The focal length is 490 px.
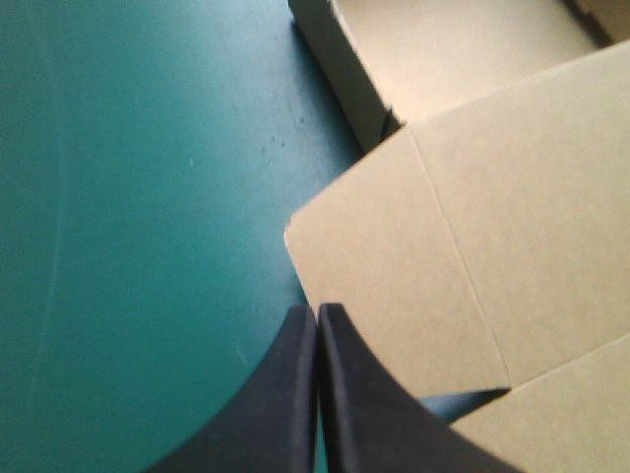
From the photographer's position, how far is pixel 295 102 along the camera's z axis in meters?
0.396

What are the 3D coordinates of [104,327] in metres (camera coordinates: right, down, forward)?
(-0.142, 0.079, 0.338)

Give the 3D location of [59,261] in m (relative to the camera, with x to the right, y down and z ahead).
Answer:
(-0.179, 0.035, 0.349)

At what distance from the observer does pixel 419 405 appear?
0.246 feet

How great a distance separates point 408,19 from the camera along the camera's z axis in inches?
16.39

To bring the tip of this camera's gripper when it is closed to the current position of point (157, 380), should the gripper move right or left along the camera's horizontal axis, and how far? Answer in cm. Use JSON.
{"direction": "left", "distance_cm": 10.4}

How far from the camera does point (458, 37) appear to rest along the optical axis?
411mm

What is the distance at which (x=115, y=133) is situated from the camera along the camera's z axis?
381 mm

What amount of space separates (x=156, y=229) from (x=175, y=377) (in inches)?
4.17

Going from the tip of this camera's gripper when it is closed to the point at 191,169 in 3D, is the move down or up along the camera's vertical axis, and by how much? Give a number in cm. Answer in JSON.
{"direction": "up", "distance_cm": 6.4}

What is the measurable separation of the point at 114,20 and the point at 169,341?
0.886 feet

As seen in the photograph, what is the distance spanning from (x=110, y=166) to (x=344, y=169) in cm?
17.7

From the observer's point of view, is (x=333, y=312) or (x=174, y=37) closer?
(x=333, y=312)

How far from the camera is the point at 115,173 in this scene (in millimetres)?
369

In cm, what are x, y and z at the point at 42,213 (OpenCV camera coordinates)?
(-19.6, 0.1, 36.0)

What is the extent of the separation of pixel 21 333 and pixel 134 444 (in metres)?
0.109

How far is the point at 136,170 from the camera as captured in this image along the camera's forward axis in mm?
372

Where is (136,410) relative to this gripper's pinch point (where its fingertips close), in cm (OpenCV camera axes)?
(-11.6, 9.9, 20.3)

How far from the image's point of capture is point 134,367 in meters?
0.331

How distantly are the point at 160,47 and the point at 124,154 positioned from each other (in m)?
0.098

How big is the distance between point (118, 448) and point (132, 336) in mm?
70

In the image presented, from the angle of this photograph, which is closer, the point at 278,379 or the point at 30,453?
the point at 278,379

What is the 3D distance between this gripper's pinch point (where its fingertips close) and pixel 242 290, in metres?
0.234

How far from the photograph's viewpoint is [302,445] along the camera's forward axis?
64 mm

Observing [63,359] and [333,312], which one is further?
[63,359]
